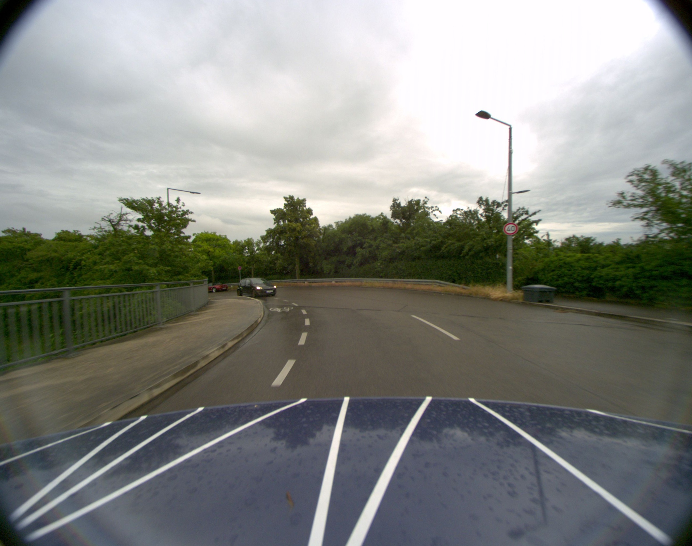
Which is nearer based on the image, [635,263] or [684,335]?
[684,335]

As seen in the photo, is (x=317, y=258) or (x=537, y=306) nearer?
(x=537, y=306)

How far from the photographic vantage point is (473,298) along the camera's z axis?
42.0 ft

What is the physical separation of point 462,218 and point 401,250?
17.7ft

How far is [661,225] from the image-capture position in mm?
7958

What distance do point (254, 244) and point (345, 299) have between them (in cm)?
2185

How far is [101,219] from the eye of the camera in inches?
553

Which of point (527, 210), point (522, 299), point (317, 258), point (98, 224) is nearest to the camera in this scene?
point (522, 299)

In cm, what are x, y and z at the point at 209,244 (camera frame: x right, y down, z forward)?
(-1825, -413, 3215)

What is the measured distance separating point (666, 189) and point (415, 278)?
1392 cm

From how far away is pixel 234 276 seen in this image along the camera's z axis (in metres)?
40.5

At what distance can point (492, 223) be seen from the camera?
639 inches

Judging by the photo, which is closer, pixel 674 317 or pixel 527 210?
pixel 674 317

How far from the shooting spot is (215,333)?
643 centimetres

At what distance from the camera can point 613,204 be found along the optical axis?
9.62 meters

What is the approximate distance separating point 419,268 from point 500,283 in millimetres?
6686

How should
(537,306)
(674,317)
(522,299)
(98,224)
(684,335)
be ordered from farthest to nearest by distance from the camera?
(98,224), (522,299), (537,306), (674,317), (684,335)

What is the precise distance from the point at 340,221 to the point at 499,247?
18.4m

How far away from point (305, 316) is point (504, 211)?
570 inches

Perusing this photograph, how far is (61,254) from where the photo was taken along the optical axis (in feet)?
46.7

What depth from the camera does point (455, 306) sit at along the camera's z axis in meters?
10.8

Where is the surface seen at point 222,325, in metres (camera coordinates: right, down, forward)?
(-3.85, 1.52, 7.48)

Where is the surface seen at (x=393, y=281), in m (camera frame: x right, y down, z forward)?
(3.71, 0.51, 19.71)
